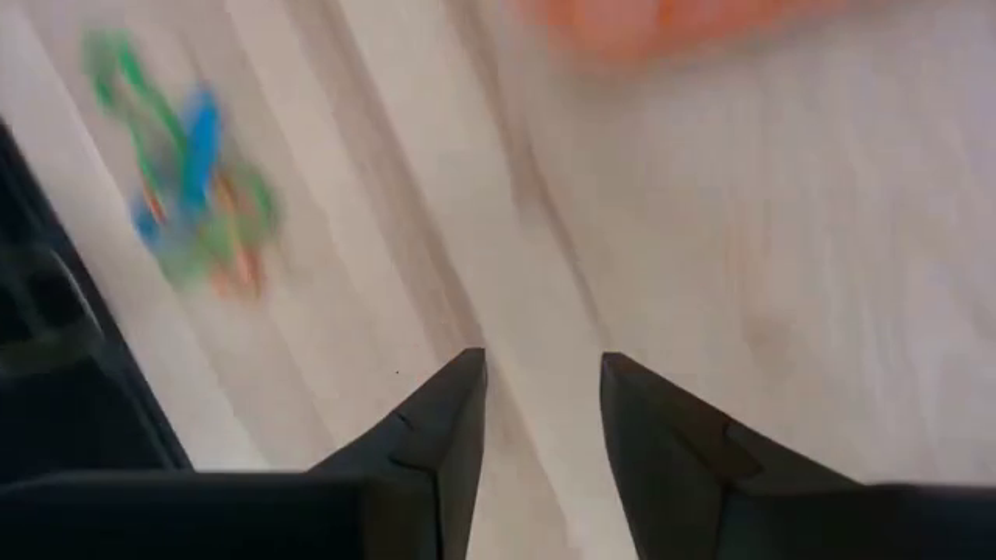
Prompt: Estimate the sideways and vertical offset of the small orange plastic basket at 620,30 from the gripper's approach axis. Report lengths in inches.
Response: right 1 / up 3

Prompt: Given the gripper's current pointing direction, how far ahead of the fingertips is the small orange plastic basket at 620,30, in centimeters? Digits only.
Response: 9

